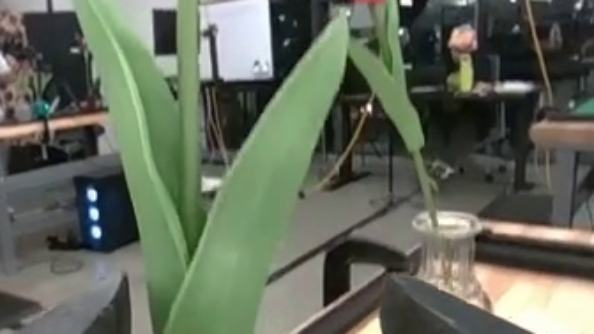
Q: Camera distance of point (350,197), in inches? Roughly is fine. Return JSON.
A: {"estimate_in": 182}
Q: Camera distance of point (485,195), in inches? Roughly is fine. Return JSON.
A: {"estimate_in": 168}
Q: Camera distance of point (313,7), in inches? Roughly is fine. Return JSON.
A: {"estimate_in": 215}
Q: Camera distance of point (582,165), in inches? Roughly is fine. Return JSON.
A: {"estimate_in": 82}
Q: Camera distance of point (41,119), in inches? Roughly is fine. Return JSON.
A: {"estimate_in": 128}
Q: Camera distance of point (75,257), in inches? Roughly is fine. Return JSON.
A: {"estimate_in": 131}
